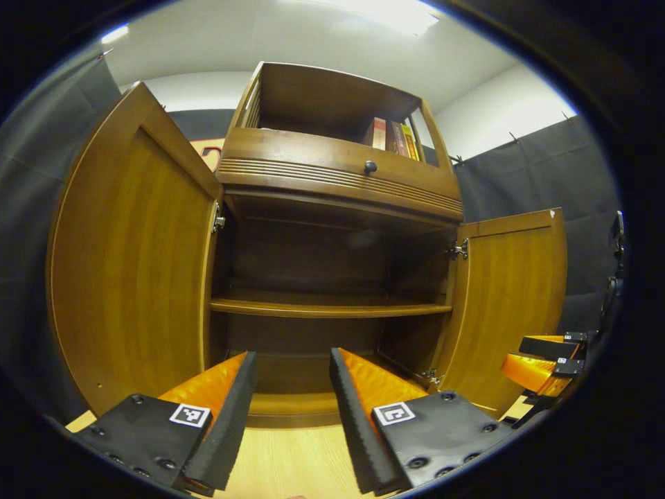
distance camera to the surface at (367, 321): 80.5 cm
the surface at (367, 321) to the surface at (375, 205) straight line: 55.5 cm
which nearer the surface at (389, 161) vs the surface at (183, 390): The surface at (183, 390)
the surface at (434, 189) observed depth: 47.5 cm
